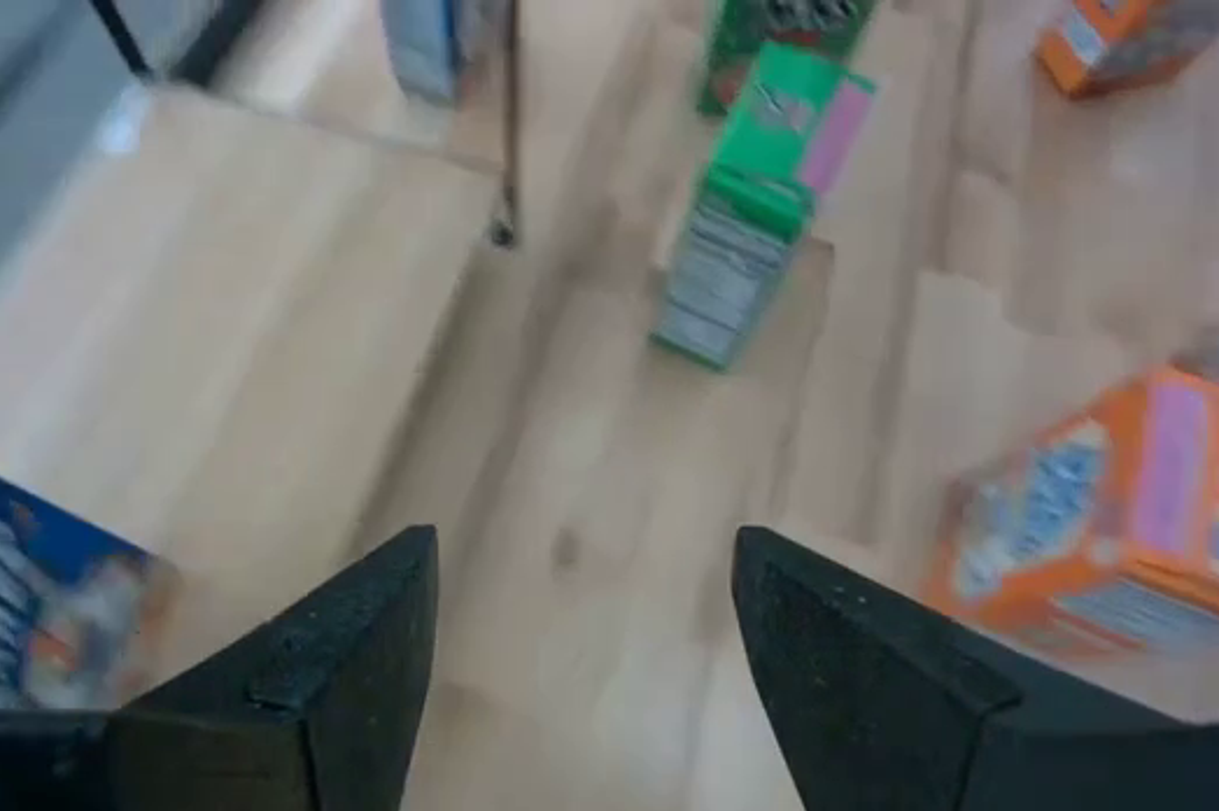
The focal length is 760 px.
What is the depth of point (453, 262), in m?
0.332
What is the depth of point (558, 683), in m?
0.307
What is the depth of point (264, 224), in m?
0.339
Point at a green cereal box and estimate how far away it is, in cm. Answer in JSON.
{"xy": [800, 108], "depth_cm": 26.4}
